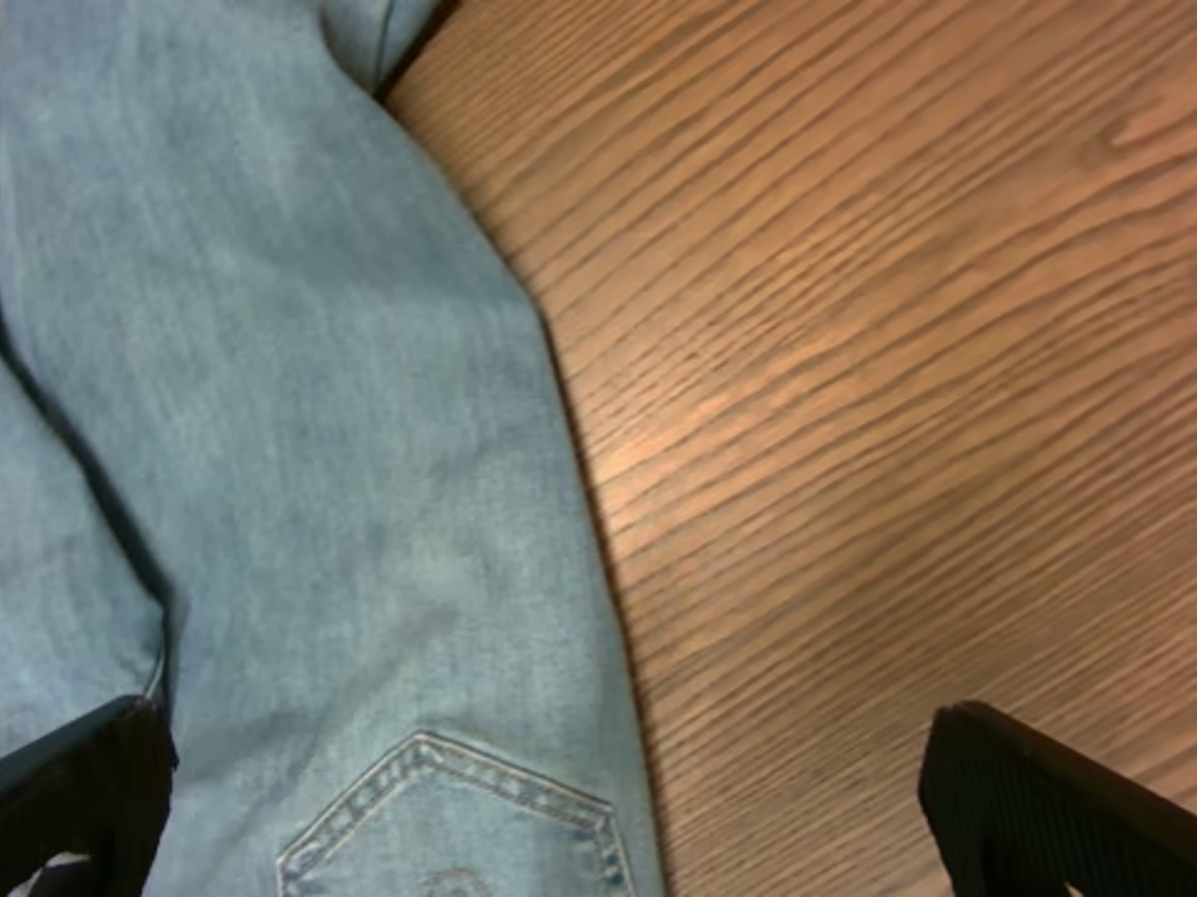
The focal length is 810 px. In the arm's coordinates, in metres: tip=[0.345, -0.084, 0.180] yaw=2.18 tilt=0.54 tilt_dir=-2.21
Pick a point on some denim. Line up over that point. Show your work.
Denim: at (180, 474)
Where the gripper would land: (652, 592)
Gap right in the picture ≈ -0.184 m
Gap up in the picture ≈ 0.041 m
Picture right, in the arm's axes = (cos(yaw), sin(yaw)) = (cos(2.18), sin(2.18)) = (-0.572, 0.820)
Picture up, in the arm's axes = (-sin(yaw), cos(yaw)) = (-0.820, -0.572)
Move = gap right · picture right + gap up · picture up = -0.184 · (-0.572, 0.820) + 0.041 · (-0.820, -0.572) = (0.072, -0.174) m
Goal = tip + move = (0.345, -0.084) + (0.072, -0.174) = (0.417, -0.258) m
Length of the move = √(0.072² + (-0.174)²) = 0.188 m
Lined up before the move (within 0.02 m)? 0.188 ≥ 0.02, so no
